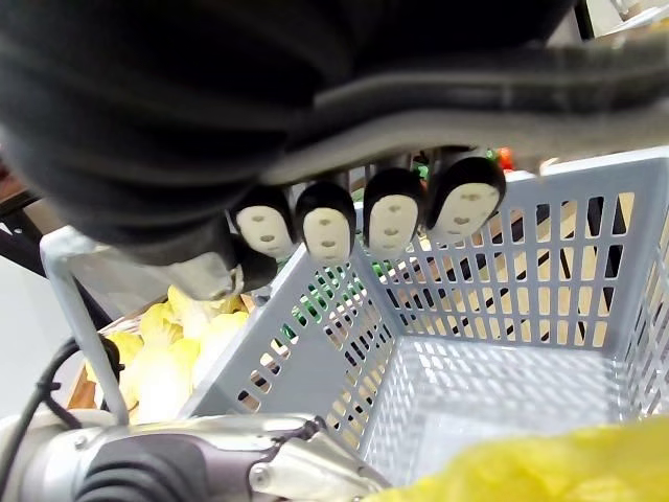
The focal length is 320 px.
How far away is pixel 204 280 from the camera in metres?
0.092

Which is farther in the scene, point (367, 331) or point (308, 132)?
point (367, 331)

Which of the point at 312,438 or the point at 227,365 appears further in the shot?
the point at 227,365

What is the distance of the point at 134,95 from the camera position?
1.85 inches

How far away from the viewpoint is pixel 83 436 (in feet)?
0.504

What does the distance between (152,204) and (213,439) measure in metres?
0.115

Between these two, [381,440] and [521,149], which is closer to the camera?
[521,149]

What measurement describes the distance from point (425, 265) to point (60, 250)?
0.282 m

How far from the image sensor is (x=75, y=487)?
13.6 cm

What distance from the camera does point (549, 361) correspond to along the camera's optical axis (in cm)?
30.2

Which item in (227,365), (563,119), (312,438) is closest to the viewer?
(563,119)

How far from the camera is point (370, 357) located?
35.5cm

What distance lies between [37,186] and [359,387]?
32.2 centimetres

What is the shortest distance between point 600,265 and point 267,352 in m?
0.264

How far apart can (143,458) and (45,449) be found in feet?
0.211

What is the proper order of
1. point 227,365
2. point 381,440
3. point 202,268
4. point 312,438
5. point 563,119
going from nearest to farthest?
point 563,119 < point 202,268 < point 312,438 < point 227,365 < point 381,440

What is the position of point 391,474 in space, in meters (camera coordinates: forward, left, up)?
(0.295, -0.061, -0.197)

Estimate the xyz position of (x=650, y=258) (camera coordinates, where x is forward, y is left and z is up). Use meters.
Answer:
(0.213, -0.222, 0.003)

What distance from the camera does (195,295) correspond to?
9.9 centimetres

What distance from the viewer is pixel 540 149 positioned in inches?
2.39

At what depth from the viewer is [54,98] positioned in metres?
0.045

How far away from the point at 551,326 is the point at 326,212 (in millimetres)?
310

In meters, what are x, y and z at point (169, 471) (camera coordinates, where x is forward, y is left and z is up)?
(0.129, 0.064, -0.085)
